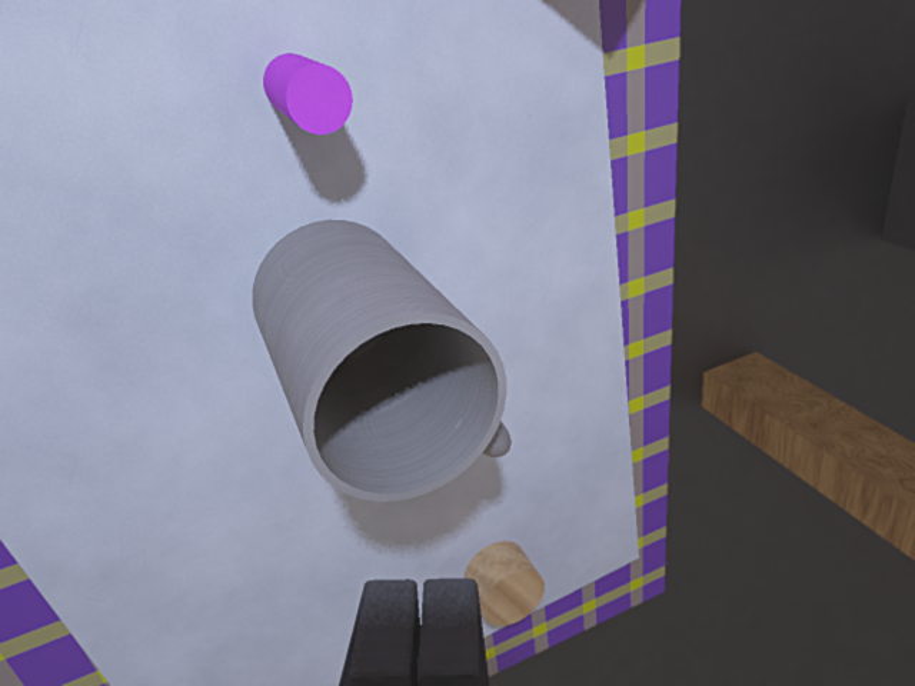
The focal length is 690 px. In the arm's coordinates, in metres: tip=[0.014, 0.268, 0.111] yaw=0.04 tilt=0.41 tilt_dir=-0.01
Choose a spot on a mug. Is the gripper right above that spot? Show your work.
Mug: pixel (393, 382)
Spot straight below the gripper: (315, 395)
Error right in the image ~ 0.041 m
Error up in the image ~ -0.042 m
Image right, in the arm's axes = (cos(yaw), sin(yaw)) = (cos(0.04), sin(0.04)) = (0.999, 0.040)
Image up, in the arm's axes = (-sin(yaw), cos(yaw)) = (-0.040, 0.999)
Move = error right * image right + error up * image up = 0.041 * (0.999, 0.040) + (-0.042) * (-0.040, 0.999) = (0.043, -0.040) m
Goal = tip + move = (0.014, 0.268) + (0.043, -0.040) = (0.057, 0.228) m
Distance to move = sqrt(0.043**2 + (-0.040)**2) = 0.059 m
Lined up (within 0.02 m)? 0.059 >= 0.02, so no
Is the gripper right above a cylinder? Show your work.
Cylinder: pixel (308, 93)
Spot straight below the gripper: (315, 395)
Error right in the image ~ 0.020 m
Error up in the image ~ 0.073 m
Image right, in the arm's axes = (cos(yaw), sin(yaw)) = (cos(0.04), sin(0.04)) = (0.999, 0.040)
Image up, in the arm's axes = (-sin(yaw), cos(yaw)) = (-0.040, 0.999)
Move = error right * image right + error up * image up = 0.020 * (0.999, 0.040) + 0.073 * (-0.040, 0.999) = (0.017, 0.074) m
Goal = tip + move = (0.014, 0.268) + (0.017, 0.074) = (0.031, 0.342) m
Distance to move = sqrt(0.017**2 + 0.074**2) = 0.076 m
Lined up (within 0.02 m)? 0.076 >= 0.02, so no
